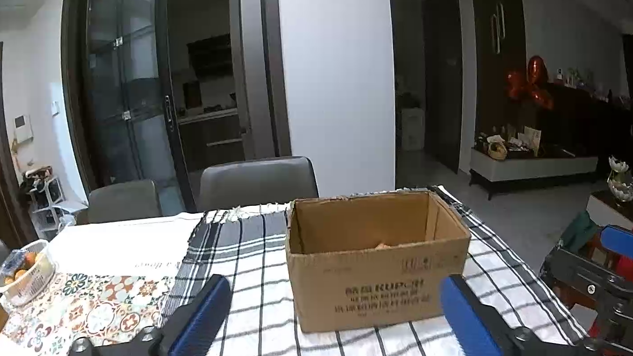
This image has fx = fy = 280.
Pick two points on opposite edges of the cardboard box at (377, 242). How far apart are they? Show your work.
Physical span ≈ 21.0 cm
Edge pixels: (373, 193), (385, 326)
Span in pixels = √((385 − 373)² + (326 − 193)²) = 134 px
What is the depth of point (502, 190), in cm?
237.9
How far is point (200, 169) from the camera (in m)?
3.309
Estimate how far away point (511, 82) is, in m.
2.076
